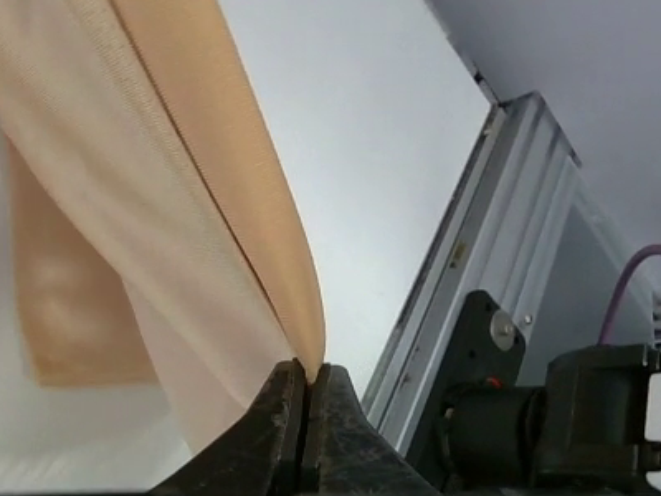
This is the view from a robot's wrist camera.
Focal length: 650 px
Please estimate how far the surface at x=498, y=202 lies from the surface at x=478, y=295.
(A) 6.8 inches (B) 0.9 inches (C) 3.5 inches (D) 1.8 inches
(C) 3.5 inches
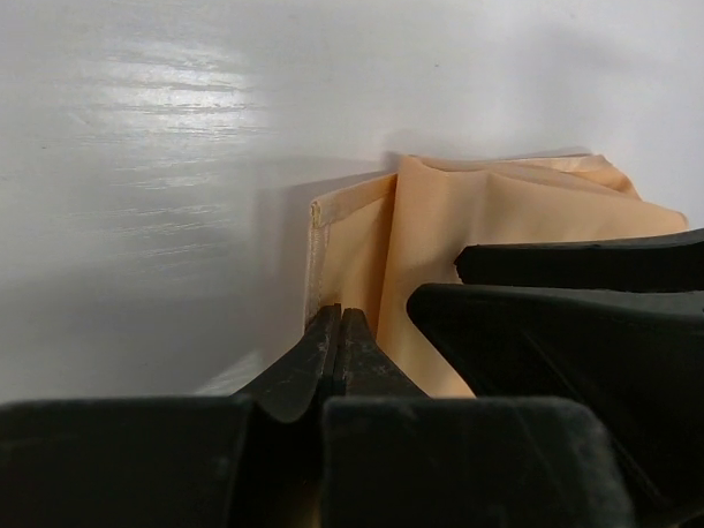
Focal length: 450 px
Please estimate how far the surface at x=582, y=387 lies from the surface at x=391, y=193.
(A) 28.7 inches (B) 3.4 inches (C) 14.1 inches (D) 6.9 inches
(B) 3.4 inches
